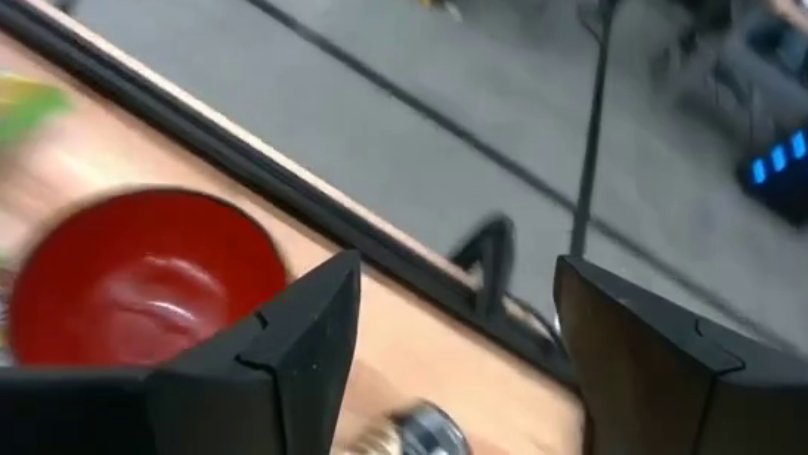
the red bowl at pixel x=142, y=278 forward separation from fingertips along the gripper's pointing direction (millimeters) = 114
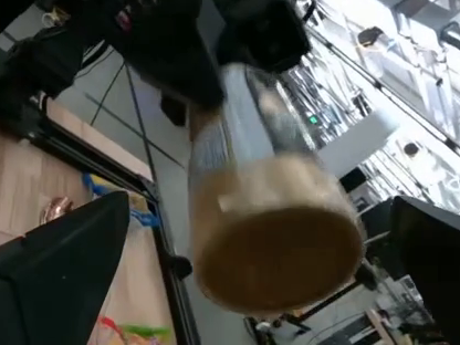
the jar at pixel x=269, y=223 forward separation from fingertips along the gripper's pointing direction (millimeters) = 6
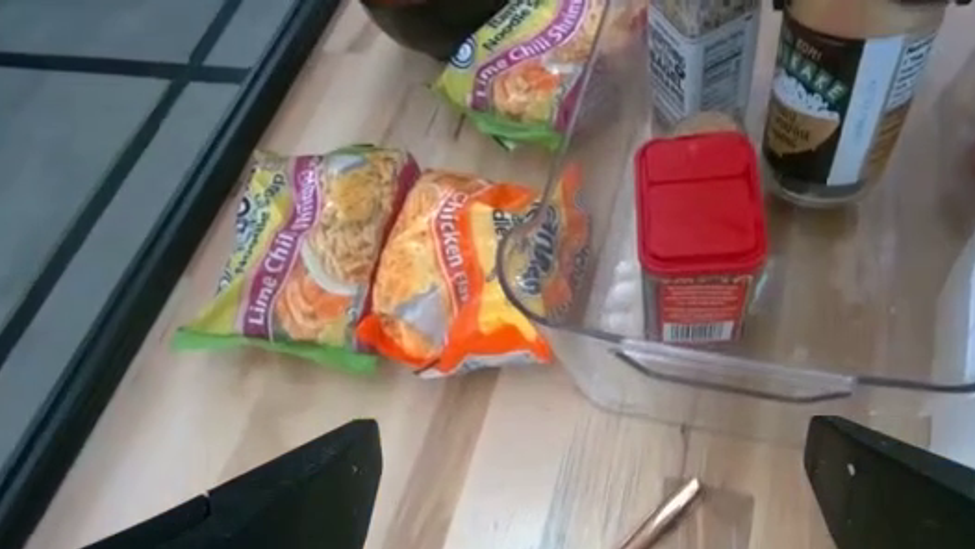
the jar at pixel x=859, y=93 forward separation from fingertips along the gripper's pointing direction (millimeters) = 163
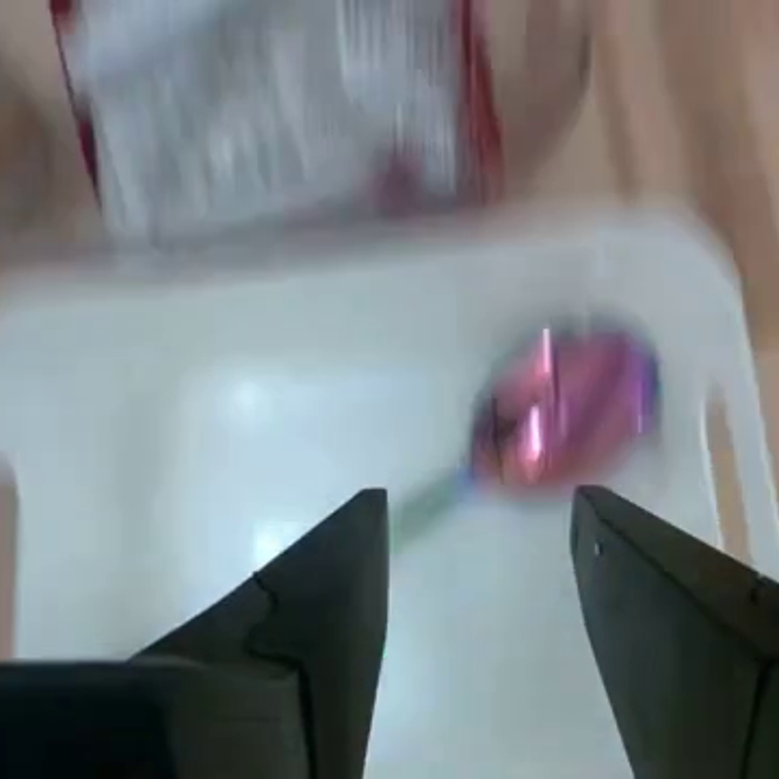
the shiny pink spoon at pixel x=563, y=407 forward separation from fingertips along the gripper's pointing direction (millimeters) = 103
